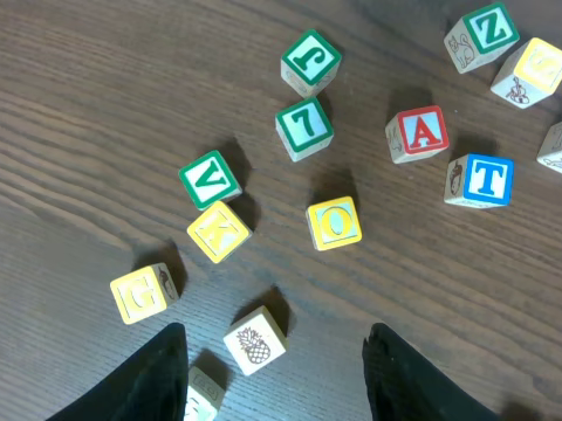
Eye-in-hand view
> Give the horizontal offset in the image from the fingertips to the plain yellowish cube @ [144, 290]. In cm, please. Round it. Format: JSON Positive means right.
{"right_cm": -8}
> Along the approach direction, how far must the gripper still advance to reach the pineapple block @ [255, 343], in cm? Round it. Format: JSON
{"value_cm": 11}
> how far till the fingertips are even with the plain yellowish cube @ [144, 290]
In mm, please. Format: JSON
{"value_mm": 126}
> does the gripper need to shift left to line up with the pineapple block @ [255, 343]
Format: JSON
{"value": true}
